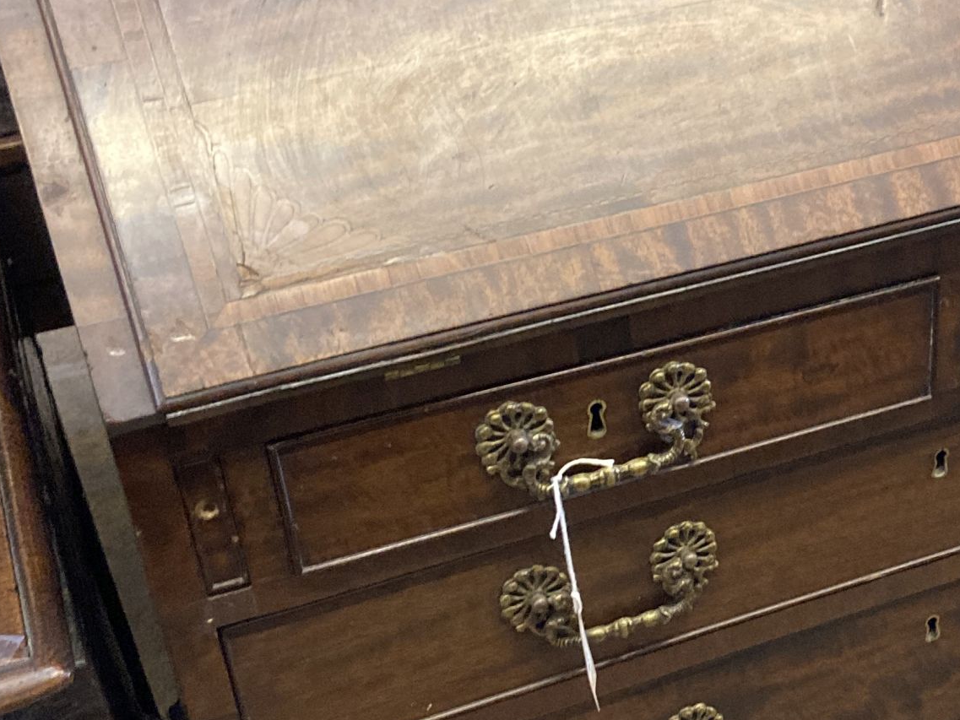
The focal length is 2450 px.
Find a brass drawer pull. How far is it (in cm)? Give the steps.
Position in the image: (538, 443)
Edge pixels: (482, 462), (714, 409)
Apparent size = √((714 − 482)² + (462 − 409)²) = 238 px
True size ≈ 14.1 cm
Depth = focal length × true size ÷ apparent size = 2450 × 14.1 ÷ 238 = 145.1 cm
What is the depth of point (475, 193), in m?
1.41
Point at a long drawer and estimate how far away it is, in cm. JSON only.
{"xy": [831, 516], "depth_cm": 158.5}
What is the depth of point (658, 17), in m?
1.47
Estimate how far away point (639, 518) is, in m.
1.51
